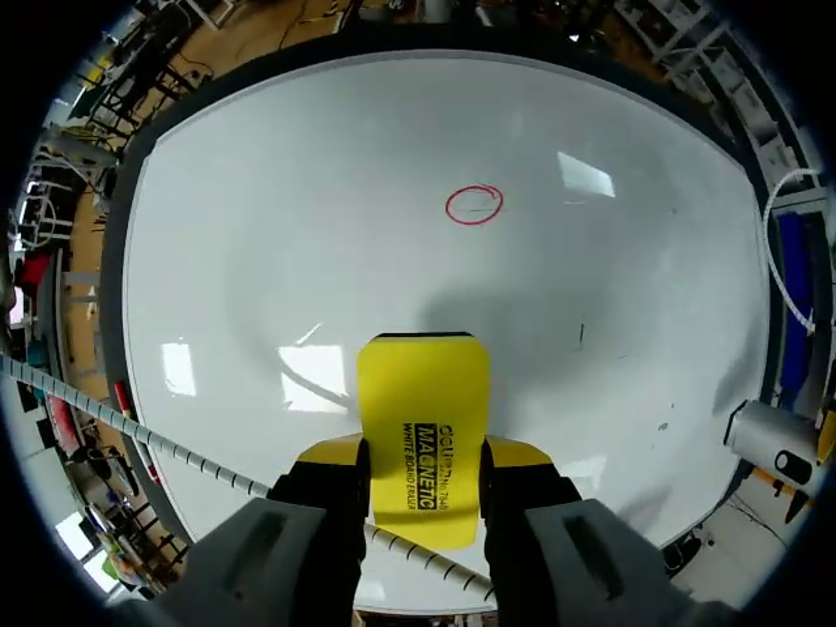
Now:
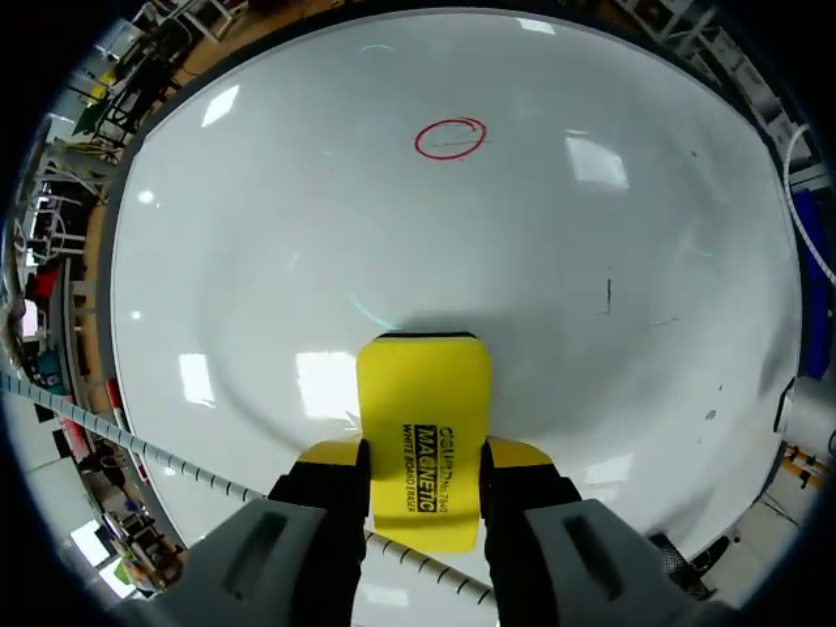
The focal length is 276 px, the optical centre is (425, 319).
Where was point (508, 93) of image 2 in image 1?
[522, 162]
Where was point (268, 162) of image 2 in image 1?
[308, 202]
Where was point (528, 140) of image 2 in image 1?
[533, 210]
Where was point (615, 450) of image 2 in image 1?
[581, 448]
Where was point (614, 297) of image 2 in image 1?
[584, 337]
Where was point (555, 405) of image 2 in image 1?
[536, 414]
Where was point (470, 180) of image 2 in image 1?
[486, 246]
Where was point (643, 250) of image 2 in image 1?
[612, 301]
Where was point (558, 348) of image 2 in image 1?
[540, 374]
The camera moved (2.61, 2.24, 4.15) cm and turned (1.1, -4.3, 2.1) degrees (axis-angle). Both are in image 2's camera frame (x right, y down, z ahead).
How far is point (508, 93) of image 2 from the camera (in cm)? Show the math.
Same point in image 1: (522, 162)
Lens distortion: too large to triangulate
Depth by eye ≈ 11.2 cm
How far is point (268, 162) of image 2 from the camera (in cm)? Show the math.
Same point in image 1: (308, 202)
Lens distortion: too large to triangulate
Depth by eye ≈ 12.6 cm
